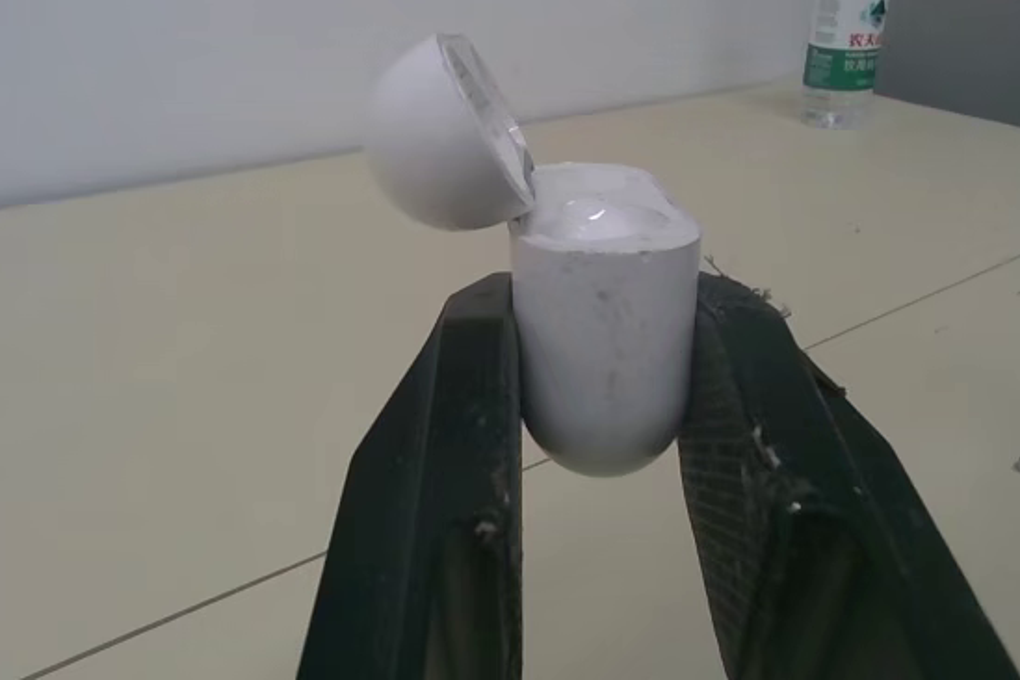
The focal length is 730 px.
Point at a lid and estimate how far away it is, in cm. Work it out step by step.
Pixel: (444, 145)
Edge pixels: (399, 58), (484, 228)
Apparent span = sqrt((484 - 399)^2 + (228 - 58)^2) = 190 px
Real span: about 2.0 cm
Depth = focal length * real span / apparent span = 730 * 2.0 / 190 = 7.7 cm
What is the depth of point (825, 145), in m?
0.645
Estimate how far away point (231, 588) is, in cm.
23.2
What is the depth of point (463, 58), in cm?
7.9
